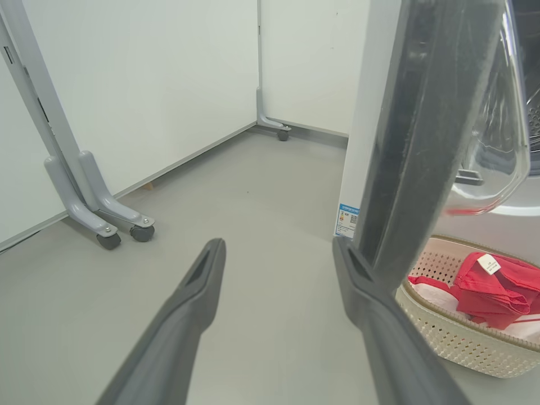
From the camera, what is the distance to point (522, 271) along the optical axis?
446 millimetres

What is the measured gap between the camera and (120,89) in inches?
31.69

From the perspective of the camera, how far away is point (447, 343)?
0.471 metres

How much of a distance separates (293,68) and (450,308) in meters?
1.061

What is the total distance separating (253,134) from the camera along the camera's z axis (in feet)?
4.456

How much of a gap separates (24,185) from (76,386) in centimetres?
54.4

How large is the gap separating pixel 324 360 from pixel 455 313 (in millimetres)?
275

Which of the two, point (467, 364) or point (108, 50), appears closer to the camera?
point (467, 364)

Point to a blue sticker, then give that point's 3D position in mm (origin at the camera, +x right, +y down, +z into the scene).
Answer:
(346, 221), at (205, 51, 719)

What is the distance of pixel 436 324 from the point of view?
18.44 inches

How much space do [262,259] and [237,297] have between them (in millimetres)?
124

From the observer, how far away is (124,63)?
794 millimetres

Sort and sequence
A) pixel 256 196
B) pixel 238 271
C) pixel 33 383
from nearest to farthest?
pixel 33 383, pixel 238 271, pixel 256 196

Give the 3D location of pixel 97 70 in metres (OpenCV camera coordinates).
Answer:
(-0.461, -0.354, 0.743)

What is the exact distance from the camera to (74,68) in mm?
697

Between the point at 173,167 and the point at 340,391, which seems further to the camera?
the point at 173,167

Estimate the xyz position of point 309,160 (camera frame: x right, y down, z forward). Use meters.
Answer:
(0.171, -0.174, 1.159)

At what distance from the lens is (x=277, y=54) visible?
3.955 ft
